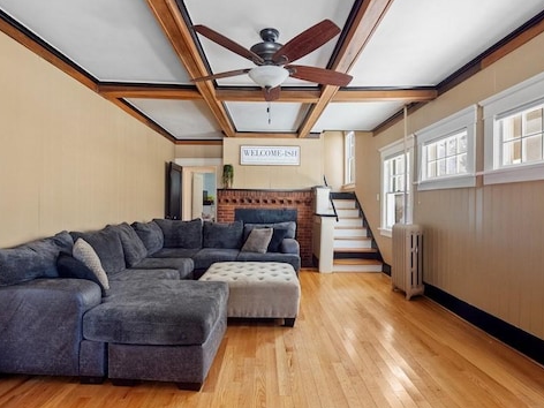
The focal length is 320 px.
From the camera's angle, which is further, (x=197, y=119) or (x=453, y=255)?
(x=197, y=119)

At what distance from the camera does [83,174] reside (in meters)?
3.54

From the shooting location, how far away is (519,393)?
2.01 m

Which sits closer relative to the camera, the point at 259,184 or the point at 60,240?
the point at 60,240

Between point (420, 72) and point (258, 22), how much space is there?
6.36 feet

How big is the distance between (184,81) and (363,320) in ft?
10.9

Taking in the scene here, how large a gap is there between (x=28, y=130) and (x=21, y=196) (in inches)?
22.3

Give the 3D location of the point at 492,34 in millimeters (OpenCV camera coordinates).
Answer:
(1840, -1414, 2787)

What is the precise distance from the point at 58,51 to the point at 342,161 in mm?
6974

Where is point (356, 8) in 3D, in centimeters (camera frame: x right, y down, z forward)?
(60, -138, 236)

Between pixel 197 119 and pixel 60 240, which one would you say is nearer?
pixel 60 240

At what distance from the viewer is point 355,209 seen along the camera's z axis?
23.5ft

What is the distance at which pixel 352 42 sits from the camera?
8.84 ft

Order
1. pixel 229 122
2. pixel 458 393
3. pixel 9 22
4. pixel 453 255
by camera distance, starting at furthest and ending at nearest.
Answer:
pixel 229 122, pixel 453 255, pixel 9 22, pixel 458 393

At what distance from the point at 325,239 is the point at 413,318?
7.63 ft

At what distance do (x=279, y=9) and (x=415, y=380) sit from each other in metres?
2.79

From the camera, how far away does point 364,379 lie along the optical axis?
2.13 meters

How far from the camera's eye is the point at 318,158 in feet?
21.3

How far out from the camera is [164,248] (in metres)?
4.90

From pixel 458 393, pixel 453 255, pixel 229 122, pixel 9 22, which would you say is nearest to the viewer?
pixel 458 393

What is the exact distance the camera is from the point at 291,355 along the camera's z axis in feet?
8.11

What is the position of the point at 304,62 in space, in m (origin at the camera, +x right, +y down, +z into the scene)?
(0.33, -1.43, 3.33)

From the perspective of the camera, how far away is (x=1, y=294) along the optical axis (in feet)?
6.58
